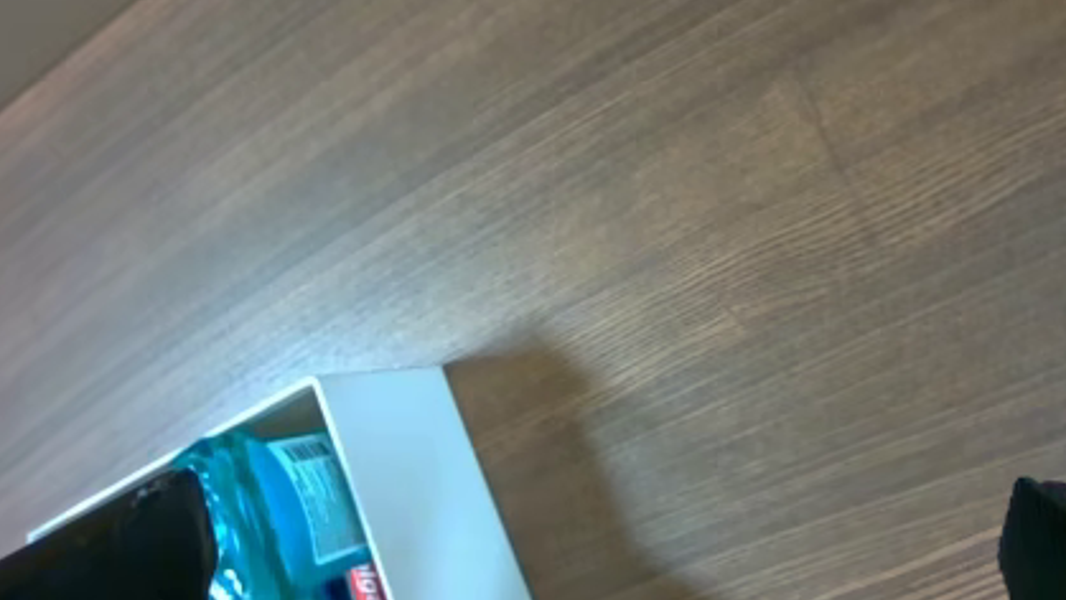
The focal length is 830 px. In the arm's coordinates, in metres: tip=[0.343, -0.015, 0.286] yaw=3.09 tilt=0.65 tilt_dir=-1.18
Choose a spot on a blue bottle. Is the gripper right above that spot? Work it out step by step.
Blue bottle: pixel (288, 530)
Going straight down, the gripper lands at: (833, 380)
Error right in the picture ≈ -0.213 m
Error up in the picture ≈ -0.061 m
Picture right, in the arm's axes = (cos(yaw), sin(yaw)) = (cos(3.09), sin(3.09)) = (-0.999, 0.052)
Picture up, in the arm's axes = (-sin(yaw), cos(yaw)) = (-0.052, -0.999)
Move = error right · picture right + error up · picture up = -0.213 · (-0.999, 0.052) + (-0.061) · (-0.052, -0.999) = (0.216, 0.050) m
Goal = tip + move = (0.343, -0.015) + (0.216, 0.050) = (0.559, 0.035) m
Distance to move = √(0.216² + 0.050²) = 0.222 m
Lined up (within 0.02 m)? 0.222 ≥ 0.02, so no
